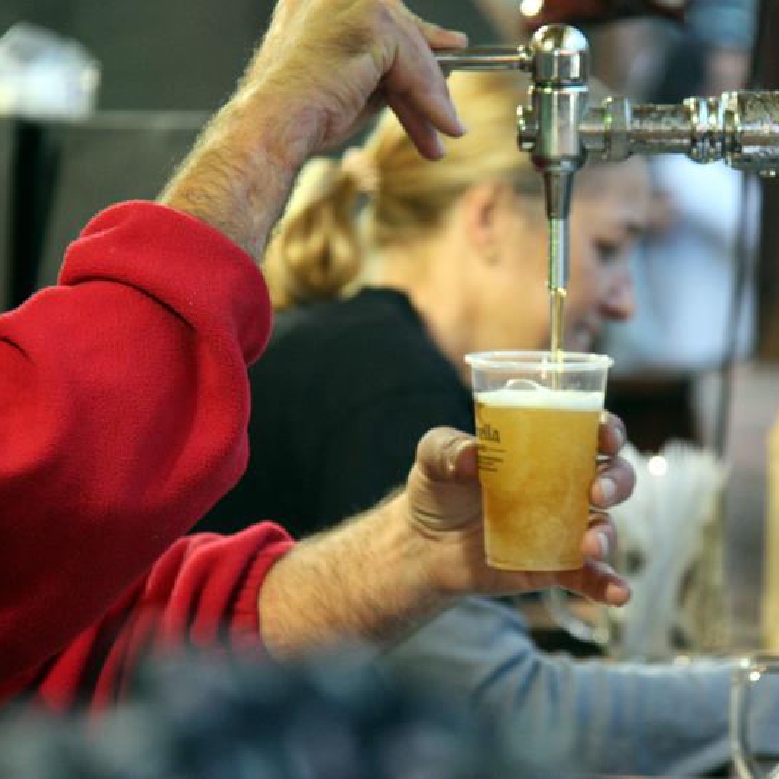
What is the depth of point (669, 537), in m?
3.108
